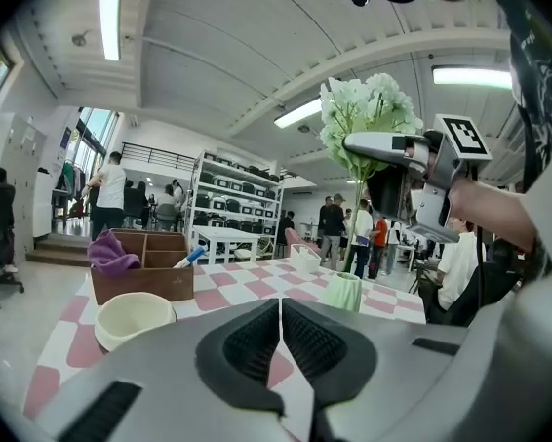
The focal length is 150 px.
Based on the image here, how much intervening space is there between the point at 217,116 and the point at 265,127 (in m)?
1.005

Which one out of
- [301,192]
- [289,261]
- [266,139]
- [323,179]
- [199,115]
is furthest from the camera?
[301,192]

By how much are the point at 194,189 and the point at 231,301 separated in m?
2.352

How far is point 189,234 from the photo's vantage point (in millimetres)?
2158

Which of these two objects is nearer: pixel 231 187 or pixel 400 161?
pixel 400 161

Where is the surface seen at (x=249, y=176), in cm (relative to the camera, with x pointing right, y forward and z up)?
(-57.2, 305.1, 96.1)

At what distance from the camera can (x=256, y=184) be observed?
144.89 inches

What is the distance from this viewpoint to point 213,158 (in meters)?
2.507

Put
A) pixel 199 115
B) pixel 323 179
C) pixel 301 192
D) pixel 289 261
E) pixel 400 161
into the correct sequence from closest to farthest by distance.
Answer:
pixel 400 161
pixel 289 261
pixel 199 115
pixel 323 179
pixel 301 192

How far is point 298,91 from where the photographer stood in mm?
1576

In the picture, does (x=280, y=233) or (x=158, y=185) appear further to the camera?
(x=158, y=185)

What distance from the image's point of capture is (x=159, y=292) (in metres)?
0.217

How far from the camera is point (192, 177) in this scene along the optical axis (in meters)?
2.605

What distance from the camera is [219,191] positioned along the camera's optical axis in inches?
109.24

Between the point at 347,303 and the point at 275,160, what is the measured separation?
410.8 centimetres

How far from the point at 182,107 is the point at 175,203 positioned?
1957 mm

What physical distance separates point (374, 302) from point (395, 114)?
42.7 centimetres

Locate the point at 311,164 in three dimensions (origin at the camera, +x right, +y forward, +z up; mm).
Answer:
(1064, 4217, 1713)

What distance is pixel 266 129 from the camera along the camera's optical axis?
9.378 ft

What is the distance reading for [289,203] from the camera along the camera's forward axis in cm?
594.9

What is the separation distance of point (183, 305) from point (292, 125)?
3196 millimetres

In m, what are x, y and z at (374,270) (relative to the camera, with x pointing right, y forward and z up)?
(2.064, 2.646, -1.036)

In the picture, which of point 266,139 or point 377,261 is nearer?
point 377,261
